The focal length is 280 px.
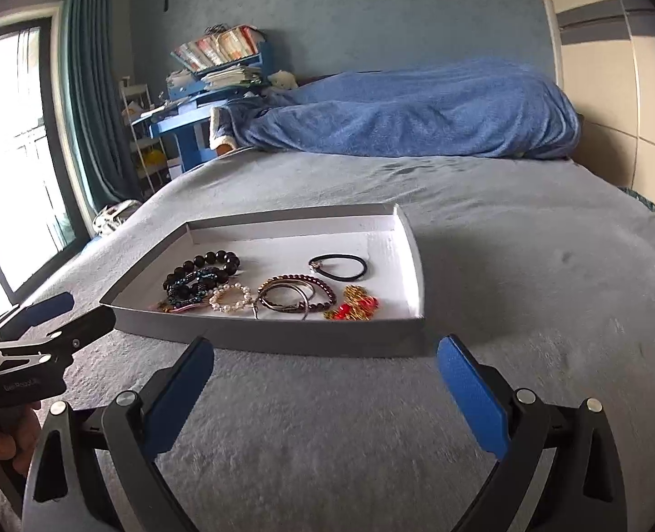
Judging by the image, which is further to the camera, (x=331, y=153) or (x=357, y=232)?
(x=331, y=153)

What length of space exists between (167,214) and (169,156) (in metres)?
1.816

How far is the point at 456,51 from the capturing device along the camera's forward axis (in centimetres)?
117.9

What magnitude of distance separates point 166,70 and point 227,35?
0.688 meters

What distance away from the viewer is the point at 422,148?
80.6 centimetres

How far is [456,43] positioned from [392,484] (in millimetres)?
1936

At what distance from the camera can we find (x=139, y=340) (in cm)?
21.6

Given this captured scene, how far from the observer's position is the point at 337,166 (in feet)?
2.246

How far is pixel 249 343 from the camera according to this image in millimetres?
191

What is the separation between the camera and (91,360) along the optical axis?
0.190 metres

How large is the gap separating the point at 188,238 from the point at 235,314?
19.4cm

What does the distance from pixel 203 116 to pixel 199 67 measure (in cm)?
46.9

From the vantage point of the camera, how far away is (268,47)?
4.391 ft

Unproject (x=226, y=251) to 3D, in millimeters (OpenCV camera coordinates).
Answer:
(-129, -18, 342)

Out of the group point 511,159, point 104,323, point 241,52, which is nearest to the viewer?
point 104,323

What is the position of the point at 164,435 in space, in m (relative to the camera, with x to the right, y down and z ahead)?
(-0.049, 0.052, 0.063)

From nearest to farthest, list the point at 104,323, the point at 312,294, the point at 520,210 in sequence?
the point at 104,323, the point at 312,294, the point at 520,210

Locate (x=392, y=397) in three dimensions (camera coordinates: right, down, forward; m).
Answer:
(0.040, 0.080, 0.154)

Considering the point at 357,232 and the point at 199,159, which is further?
the point at 199,159

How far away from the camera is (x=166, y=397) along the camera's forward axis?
0.068 m

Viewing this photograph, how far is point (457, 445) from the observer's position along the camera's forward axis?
118mm

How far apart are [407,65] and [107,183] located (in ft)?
6.889

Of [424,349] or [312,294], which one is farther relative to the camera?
[312,294]
